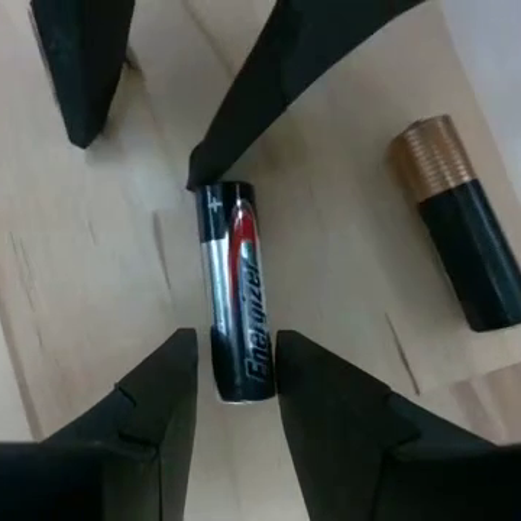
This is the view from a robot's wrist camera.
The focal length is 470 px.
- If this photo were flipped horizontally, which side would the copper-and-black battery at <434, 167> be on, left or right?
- Left.
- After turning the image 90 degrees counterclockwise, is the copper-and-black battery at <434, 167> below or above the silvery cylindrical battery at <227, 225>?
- Above.
